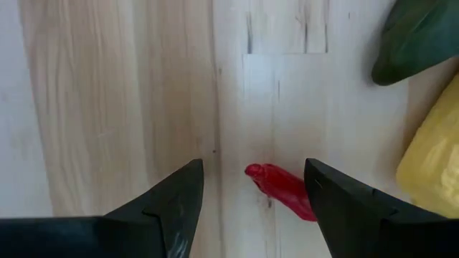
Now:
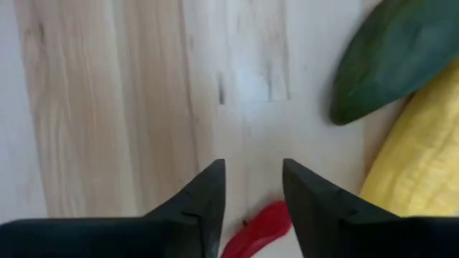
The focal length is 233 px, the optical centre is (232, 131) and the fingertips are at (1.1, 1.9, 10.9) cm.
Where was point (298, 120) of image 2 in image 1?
[336, 76]
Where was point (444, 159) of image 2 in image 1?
out of view
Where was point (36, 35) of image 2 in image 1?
out of view
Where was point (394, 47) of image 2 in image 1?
out of view
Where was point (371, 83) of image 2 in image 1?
[432, 32]
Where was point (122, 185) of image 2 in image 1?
[131, 141]
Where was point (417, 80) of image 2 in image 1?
out of view
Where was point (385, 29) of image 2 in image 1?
out of view
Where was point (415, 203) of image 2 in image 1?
out of view
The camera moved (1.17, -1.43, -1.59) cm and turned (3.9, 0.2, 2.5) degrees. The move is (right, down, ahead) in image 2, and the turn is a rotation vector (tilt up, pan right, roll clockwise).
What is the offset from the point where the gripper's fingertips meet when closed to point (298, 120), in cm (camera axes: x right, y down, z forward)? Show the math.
Same point in image 1: (336, 76)
Lens distortion: small
Without the rotation = (336, 76) rotated by (-3.9, -0.2, -2.5) degrees = (331, 88)
Disparity in x = 331 - 298 = 33 px
Pixels from centre = 331 - 232 = 99 px
Depth = (focal length × move right - pixels from centre × move ahead) / disparity = (233 × 1.17 - 99 × (-1.59)) / 33 = (272.61 - (-157.41)) / 33 = 430.02 / 33 = 13.0 cm
Right of the camera = (x - centre x) × depth / focal length = (298 - 232) × 13.0 / 233 = 3.7 cm
Down from the camera = (y - centre y) × depth / focal length = (120 - 131) × 13.0 / 233 = -0.6 cm
Offset = (right, down, depth) - fingertips = (3.7, -0.6, 13.0) - (1.1, 1.9, 10.9) = (2.6, -2.5, 2.1) cm
Is that point where the fingertips would close? no
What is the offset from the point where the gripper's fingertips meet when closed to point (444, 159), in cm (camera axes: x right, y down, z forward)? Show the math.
Same point in image 1: out of view, so can't triangulate
Depth by eye ≈ 10.4 cm
Right of the camera = (x - centre x) × depth / focal length = (444 - 232) × 10.4 / 233 = 9.5 cm
Down from the camera = (y - centre y) × depth / focal length = (159 - 131) × 10.4 / 233 = 1.2 cm
Offset = (right, down, depth) - fingertips = (9.5, 1.2, 10.4) - (1.1, 1.9, 10.9) = (8.4, -0.7, -0.5) cm
Is that point where the fingertips would close? no
